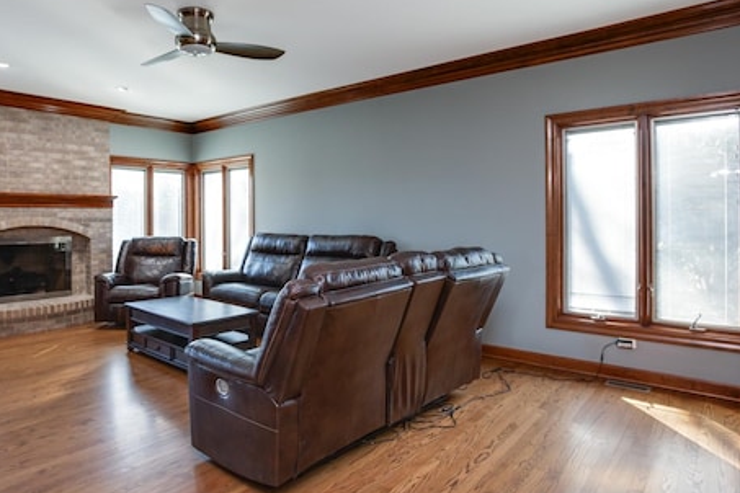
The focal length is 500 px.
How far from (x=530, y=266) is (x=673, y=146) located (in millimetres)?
1417

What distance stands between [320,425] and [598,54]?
11.8 feet

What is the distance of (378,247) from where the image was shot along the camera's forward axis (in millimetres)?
5254

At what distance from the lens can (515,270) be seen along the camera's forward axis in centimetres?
458

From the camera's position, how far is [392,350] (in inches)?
113

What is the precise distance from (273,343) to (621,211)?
3246 millimetres

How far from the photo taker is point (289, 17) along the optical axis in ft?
11.6

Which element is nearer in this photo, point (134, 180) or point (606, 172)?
point (606, 172)

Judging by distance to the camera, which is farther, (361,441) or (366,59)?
(366,59)

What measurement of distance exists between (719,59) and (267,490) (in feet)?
13.3

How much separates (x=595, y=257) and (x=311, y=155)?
335cm

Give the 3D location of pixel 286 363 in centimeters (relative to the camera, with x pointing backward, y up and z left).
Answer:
(-217, -51, 37)

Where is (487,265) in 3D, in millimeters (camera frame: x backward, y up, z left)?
(-3471, -120, -785)

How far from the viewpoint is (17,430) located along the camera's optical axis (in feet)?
9.51

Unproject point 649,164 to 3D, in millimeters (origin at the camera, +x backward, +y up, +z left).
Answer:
(-4020, 647, -2136)

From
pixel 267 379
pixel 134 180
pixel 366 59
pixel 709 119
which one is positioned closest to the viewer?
pixel 267 379

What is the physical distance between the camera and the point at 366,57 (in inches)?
180

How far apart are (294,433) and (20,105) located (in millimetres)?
5528

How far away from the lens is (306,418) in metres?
2.38

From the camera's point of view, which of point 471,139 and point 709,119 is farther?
point 471,139

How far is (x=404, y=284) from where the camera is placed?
2638 mm

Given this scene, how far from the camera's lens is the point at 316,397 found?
2.41 meters

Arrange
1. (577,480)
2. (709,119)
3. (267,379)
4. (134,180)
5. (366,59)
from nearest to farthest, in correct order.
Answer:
1. (267,379)
2. (577,480)
3. (709,119)
4. (366,59)
5. (134,180)
